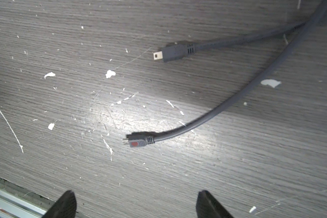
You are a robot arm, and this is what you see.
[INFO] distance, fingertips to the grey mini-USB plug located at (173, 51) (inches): 4.0
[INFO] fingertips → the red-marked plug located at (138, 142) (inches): 3.1
